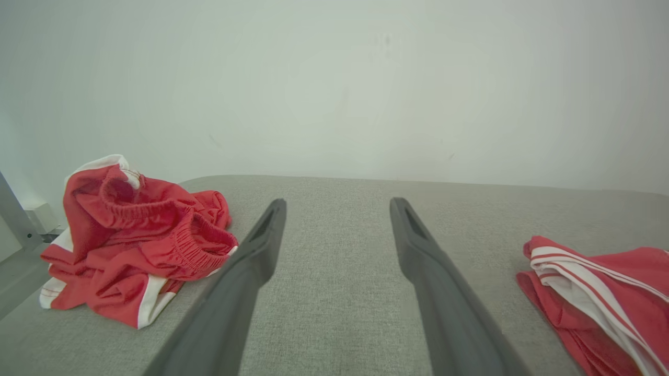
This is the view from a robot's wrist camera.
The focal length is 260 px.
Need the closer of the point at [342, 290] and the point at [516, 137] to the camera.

The point at [342, 290].

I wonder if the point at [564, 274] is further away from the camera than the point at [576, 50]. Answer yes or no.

No.

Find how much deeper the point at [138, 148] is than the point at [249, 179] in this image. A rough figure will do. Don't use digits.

Six inches.

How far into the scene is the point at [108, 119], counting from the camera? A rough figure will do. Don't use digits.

Twenty-three inches.

